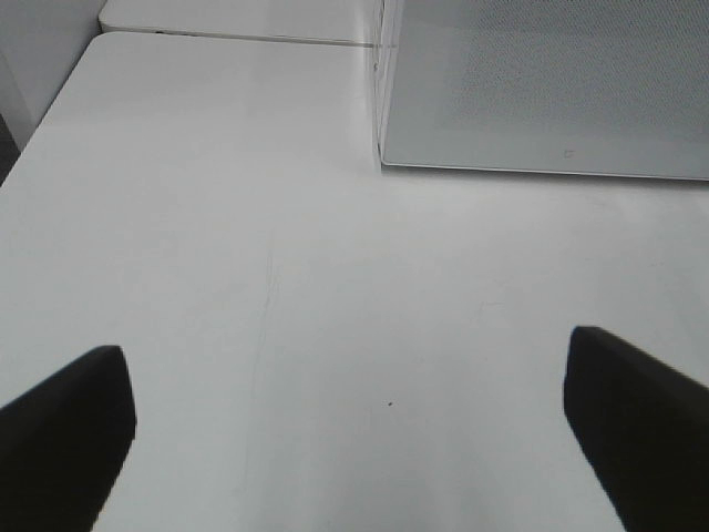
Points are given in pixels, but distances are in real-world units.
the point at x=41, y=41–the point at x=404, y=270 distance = 54 centimetres
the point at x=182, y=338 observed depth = 42 centimetres
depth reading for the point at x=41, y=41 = 67 centimetres
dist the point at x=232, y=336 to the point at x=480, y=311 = 20 centimetres
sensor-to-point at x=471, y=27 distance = 45 centimetres
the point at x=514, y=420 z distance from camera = 38 centimetres
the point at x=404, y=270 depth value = 47 centimetres
